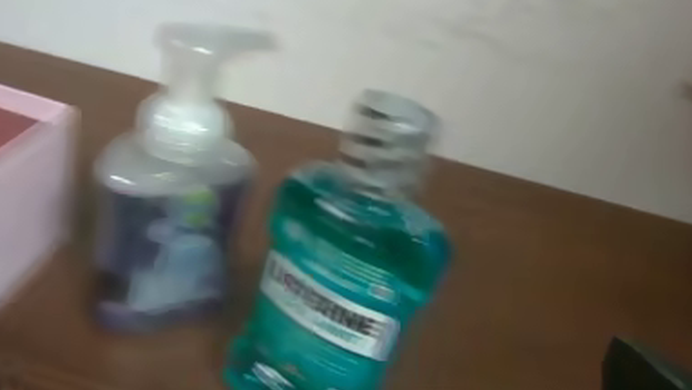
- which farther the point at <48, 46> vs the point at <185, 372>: the point at <48, 46>
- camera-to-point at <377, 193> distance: 22.9 centimeters
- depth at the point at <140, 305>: 30.7 centimeters
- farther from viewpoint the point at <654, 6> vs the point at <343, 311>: the point at <654, 6>
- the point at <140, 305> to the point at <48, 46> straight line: 42.1 centimeters
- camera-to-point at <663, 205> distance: 66.8 centimeters
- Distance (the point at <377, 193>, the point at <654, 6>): 46.3 centimeters
